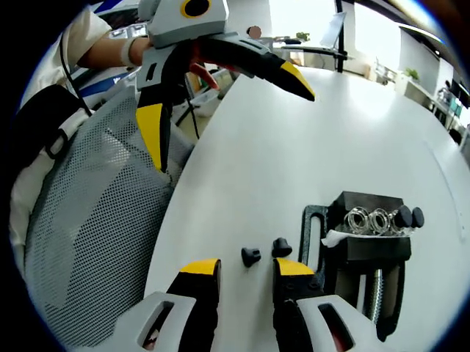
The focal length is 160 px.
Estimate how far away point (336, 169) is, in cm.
18.0
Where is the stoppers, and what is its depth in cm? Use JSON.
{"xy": [250, 255], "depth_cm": 12.7}
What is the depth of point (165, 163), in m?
0.093
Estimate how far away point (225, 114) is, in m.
0.292
